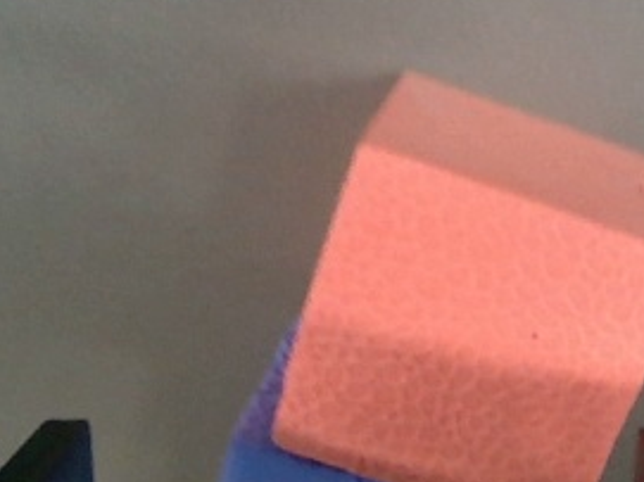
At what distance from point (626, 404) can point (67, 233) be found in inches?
5.70

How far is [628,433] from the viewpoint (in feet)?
0.726

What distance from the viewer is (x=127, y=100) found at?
0.723ft

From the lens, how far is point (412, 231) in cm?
14.5

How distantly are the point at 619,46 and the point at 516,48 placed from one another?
22 mm

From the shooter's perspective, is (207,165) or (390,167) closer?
(390,167)

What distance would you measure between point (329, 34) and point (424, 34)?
0.070 feet

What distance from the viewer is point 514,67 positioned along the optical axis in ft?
0.646

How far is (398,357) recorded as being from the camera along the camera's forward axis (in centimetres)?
15.4

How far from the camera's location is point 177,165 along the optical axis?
0.223 metres

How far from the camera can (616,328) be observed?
0.471 ft

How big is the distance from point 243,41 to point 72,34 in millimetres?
41

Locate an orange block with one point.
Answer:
(488, 307)

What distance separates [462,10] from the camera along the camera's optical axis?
0.641 feet

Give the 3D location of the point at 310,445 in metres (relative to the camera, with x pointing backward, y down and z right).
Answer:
(-0.165, 0.035, -0.002)

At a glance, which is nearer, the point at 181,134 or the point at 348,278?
the point at 348,278

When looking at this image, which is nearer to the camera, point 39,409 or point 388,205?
point 388,205

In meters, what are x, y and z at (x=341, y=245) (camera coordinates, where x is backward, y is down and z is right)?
(-0.149, 0.000, 0.003)
